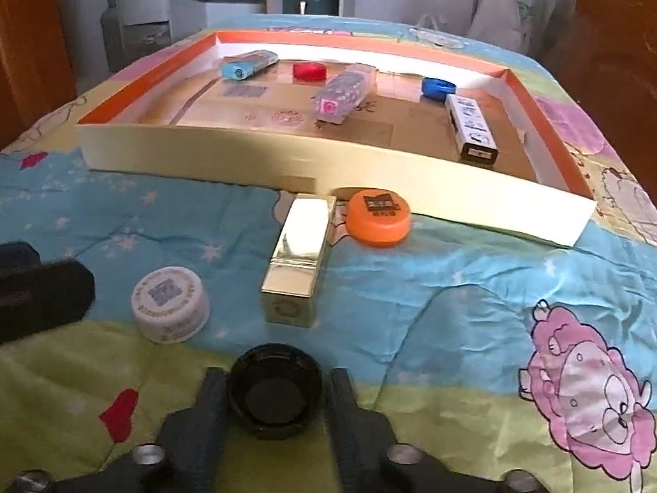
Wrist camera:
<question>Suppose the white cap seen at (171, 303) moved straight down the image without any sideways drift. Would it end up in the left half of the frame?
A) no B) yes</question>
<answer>B</answer>
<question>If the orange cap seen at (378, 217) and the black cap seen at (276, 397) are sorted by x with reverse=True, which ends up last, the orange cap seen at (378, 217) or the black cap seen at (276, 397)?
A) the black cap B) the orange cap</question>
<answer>A</answer>
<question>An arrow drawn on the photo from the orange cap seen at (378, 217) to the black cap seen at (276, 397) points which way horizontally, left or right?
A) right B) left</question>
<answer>B</answer>
